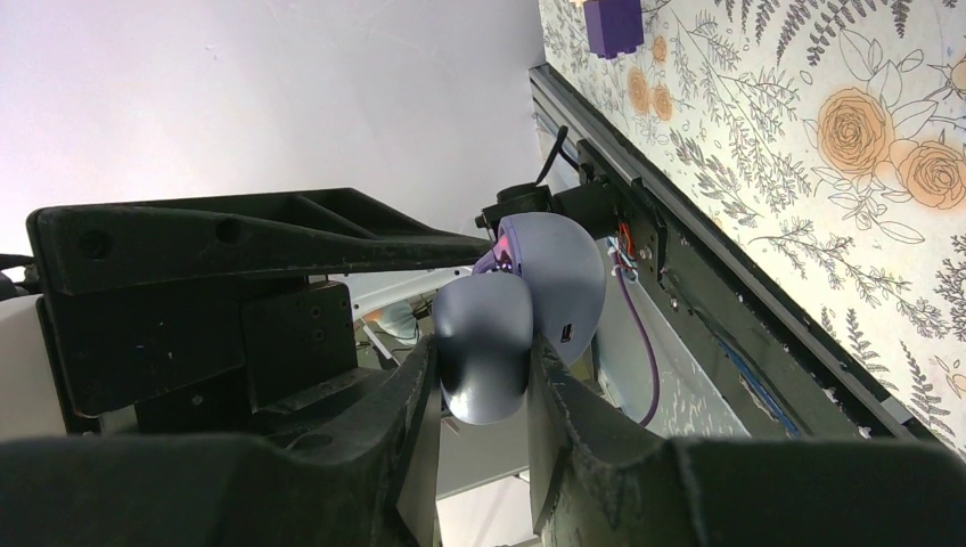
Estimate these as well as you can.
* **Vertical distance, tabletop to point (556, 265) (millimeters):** 162
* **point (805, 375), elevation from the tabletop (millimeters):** 0
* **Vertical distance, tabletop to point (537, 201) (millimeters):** 93
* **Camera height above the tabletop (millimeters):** 185
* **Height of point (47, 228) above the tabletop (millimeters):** 280
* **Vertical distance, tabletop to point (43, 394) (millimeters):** 304
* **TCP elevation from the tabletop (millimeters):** 186
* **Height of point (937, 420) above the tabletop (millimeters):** 0
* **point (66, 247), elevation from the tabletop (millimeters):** 278
